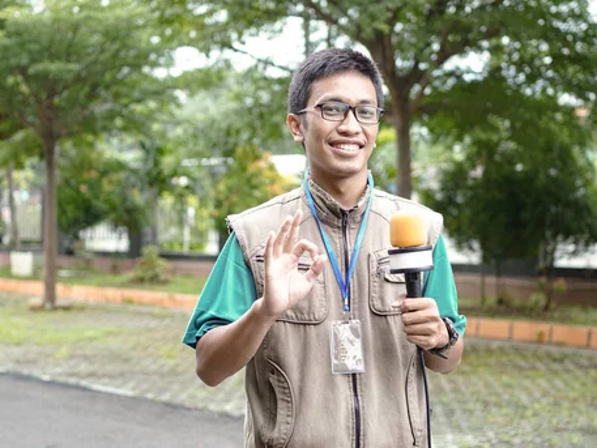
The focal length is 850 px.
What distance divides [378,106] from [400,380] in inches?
28.0

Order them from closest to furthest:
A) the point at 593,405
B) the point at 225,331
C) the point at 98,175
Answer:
the point at 225,331, the point at 593,405, the point at 98,175

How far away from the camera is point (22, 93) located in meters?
13.2

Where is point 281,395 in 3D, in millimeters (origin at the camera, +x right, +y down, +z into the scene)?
(-42, 420, 2076)

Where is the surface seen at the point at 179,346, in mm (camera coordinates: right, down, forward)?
(-1456, 1504, 10358)

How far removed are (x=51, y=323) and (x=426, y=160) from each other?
44.8 ft

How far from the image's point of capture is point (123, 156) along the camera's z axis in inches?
1126

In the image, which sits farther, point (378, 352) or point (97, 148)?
point (97, 148)

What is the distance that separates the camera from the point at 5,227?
77.3 feet

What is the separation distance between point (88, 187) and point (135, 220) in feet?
5.41

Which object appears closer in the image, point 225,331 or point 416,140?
point 225,331

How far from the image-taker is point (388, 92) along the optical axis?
426 inches

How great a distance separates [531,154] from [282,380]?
9.82 metres

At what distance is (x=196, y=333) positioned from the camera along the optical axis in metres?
2.13

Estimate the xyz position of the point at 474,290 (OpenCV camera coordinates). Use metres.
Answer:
(2.96, 1.12, 14.21)

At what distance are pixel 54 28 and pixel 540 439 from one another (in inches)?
352

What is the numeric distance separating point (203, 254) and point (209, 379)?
17551mm

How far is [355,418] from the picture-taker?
2076 millimetres

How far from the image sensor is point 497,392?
7638 millimetres

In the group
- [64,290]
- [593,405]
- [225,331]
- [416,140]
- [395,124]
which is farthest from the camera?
[64,290]

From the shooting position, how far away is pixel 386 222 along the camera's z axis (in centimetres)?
224

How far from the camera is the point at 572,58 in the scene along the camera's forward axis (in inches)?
367

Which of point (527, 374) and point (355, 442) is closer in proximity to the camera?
point (355, 442)
